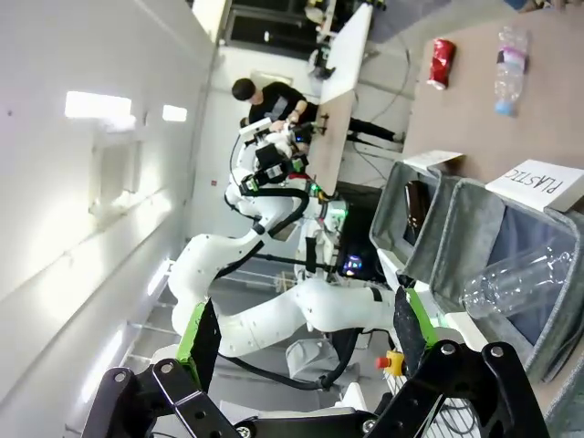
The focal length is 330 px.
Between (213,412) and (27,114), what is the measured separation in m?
2.10

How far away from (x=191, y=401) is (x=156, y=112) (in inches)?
151.63

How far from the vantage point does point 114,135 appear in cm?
254.2

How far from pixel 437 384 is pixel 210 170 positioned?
18.349 feet

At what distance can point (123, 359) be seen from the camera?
2948mm

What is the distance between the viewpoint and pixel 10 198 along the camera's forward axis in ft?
4.49

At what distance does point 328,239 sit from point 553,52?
66.62 inches

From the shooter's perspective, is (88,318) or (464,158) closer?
(464,158)

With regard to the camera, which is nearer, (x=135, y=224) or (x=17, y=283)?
(x=17, y=283)

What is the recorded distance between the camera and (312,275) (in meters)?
1.95

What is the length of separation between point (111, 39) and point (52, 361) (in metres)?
2.49

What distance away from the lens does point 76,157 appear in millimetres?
2020

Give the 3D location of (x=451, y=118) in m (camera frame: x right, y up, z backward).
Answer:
(0.378, 0.256, -0.705)

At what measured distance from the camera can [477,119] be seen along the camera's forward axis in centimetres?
60.1

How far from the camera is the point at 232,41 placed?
16.123ft

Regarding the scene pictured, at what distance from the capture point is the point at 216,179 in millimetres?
5458

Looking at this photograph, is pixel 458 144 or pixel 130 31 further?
pixel 130 31

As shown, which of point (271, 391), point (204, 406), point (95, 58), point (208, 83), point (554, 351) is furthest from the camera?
point (208, 83)

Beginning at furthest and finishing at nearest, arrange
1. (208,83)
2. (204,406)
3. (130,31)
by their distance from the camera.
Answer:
1. (208,83)
2. (130,31)
3. (204,406)

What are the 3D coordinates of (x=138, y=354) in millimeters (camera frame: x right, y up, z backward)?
(-1630, -1364, -3097)

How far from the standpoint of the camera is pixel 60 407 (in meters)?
1.86

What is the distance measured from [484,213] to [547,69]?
0.28m

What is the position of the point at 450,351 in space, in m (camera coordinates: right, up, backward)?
(0.052, -0.041, -0.096)
